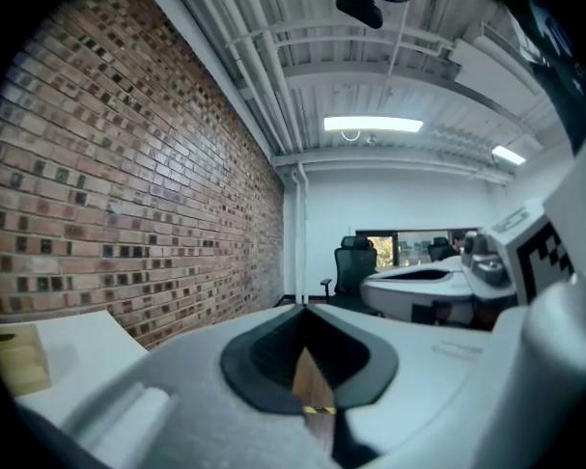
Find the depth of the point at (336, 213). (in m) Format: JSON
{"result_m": 2.51}
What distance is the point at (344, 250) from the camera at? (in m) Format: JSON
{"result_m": 1.65}
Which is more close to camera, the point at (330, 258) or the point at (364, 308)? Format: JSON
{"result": "point at (364, 308)"}
